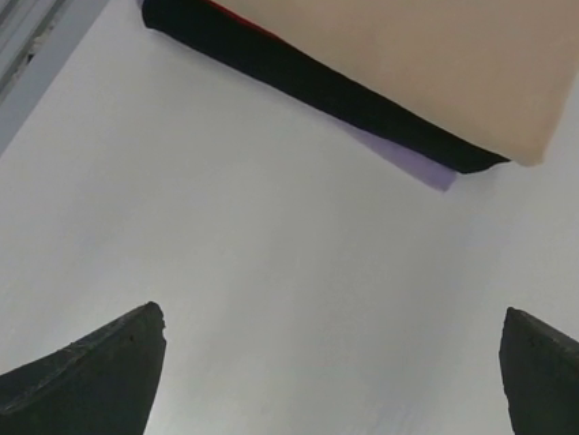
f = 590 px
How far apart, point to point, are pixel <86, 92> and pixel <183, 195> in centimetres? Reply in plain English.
About 8.7 centimeters.
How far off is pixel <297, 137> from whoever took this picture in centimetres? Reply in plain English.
Looks like 38.9 centimeters.
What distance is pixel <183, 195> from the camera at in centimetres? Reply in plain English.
It's about 37.1 centimeters away.
